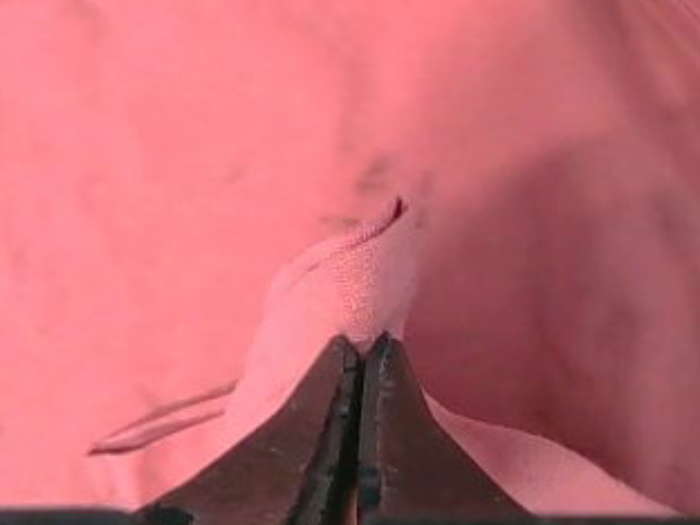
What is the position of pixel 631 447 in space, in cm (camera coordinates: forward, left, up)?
(22.7, -7.3, -4.8)

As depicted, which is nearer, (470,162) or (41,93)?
(470,162)

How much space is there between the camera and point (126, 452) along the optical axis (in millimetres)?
265

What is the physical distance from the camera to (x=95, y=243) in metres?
0.251

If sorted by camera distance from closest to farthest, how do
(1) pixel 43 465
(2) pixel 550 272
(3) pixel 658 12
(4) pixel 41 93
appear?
1. (3) pixel 658 12
2. (2) pixel 550 272
3. (4) pixel 41 93
4. (1) pixel 43 465

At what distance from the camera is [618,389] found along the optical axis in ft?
0.736

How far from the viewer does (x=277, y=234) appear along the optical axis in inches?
9.35

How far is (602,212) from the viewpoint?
21.5 centimetres

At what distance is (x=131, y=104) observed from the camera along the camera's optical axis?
0.239 m

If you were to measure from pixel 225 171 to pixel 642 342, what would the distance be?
0.384 feet

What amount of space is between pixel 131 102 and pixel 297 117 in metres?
0.046

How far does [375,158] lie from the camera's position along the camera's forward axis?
0.742ft

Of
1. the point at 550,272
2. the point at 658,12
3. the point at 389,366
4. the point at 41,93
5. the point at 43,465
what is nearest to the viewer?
the point at 389,366

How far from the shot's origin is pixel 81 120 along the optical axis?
244mm

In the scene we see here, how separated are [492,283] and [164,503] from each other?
0.506ft

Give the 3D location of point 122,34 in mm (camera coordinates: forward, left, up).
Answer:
(235, 60, 60)

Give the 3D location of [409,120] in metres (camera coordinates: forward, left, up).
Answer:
(0.222, -0.015, 0.036)

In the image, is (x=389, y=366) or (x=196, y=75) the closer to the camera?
(x=389, y=366)

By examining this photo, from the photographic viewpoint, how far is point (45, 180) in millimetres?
250

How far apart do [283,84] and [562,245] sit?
0.269 feet

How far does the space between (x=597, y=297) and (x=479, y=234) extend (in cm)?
3.4

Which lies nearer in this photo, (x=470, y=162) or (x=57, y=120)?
(x=470, y=162)

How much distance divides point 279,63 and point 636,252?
0.334ft
